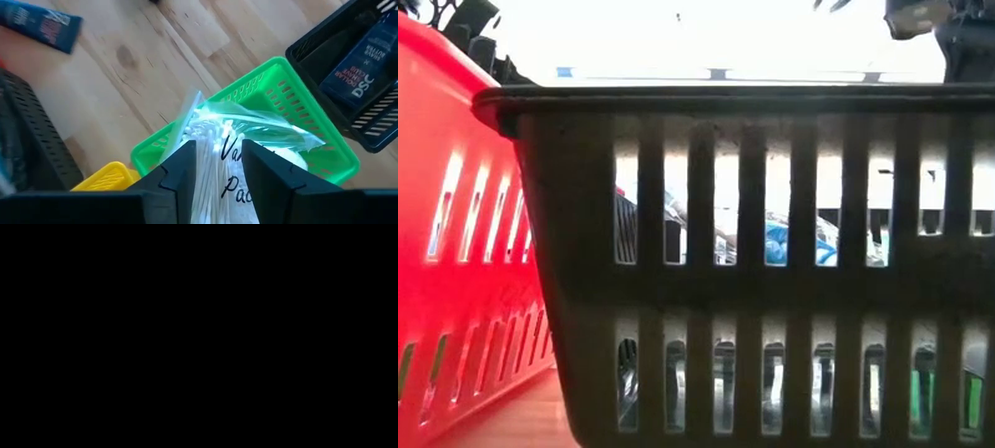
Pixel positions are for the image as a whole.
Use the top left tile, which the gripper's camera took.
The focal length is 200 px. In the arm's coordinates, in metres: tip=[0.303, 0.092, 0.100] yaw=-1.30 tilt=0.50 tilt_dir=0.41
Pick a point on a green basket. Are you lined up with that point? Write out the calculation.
Green basket: at (286, 81)
Spot straight below the gripper: (220, 141)
Error right in the image ≈ 0.057 m
Error up in the image ≈ 0.053 m
Image right, in the arm's axes = (cos(yaw), sin(yaw)) = (cos(-1.30), sin(-1.30)) = (0.267, -0.964)
Image up, in the arm's axes = (-sin(yaw), cos(yaw)) = (0.964, 0.267)
Move = error right × image right + error up × image up = 0.057 × (0.267, -0.964) + 0.053 × (0.964, 0.267) = (0.066, -0.041) m
Goal = tip + move = (0.303, 0.092) + (0.066, -0.041) = (0.369, 0.051) m
Length of the move = √(0.066² + (-0.041)²) = 0.078 m
Lined up (within 0.02 m)? 0.078 ≥ 0.02, so no
